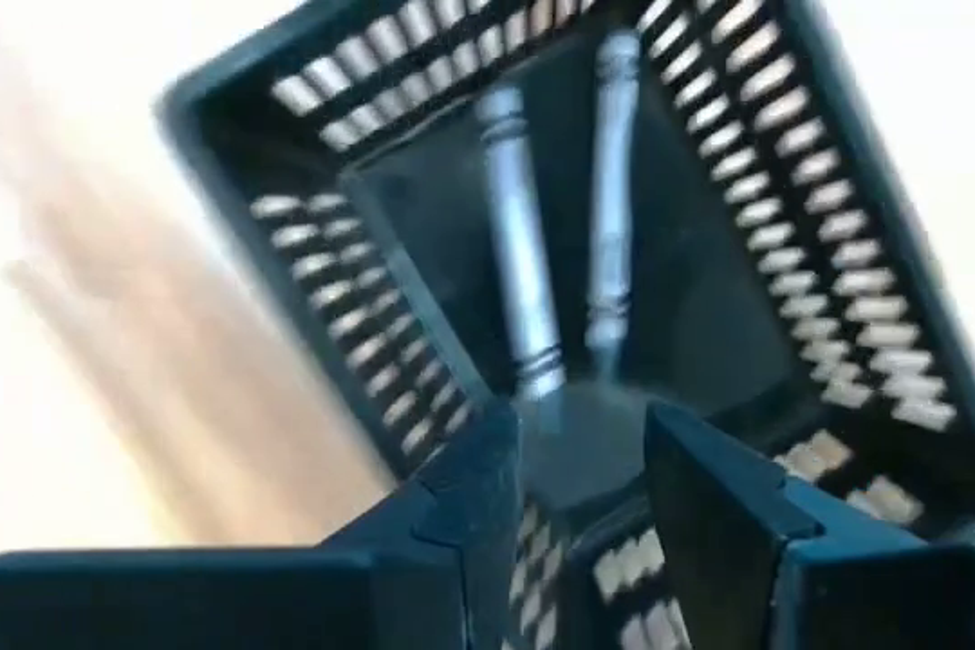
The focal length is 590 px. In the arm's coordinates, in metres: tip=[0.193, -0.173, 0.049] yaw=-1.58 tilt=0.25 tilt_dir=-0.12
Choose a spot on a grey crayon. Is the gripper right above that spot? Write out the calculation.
Grey crayon: pixel (529, 306)
Going straight down, the gripper lands at: (566, 371)
Offset right in the image ≈ -0.010 m
Offset up in the image ≈ 0.018 m
Image right, in the arm's axes = (cos(yaw), sin(yaw)) = (cos(-1.58), sin(-1.58)) = (-0.009, -1.000)
Image up, in the arm's axes = (-sin(yaw), cos(yaw)) = (1.000, -0.009)
Move = offset right × image right + offset up × image up = -0.010 × (-0.009, -1.000) + 0.018 × (1.000, -0.009) = (0.018, 0.010) m
New position = tip + move = (0.193, -0.173) + (0.018, 0.010) = (0.211, -0.163) m
Distance to move = √(0.018² + 0.010²) = 0.021 m
Lined up (within 0.02 m)? 0.021 ≥ 0.02, so no
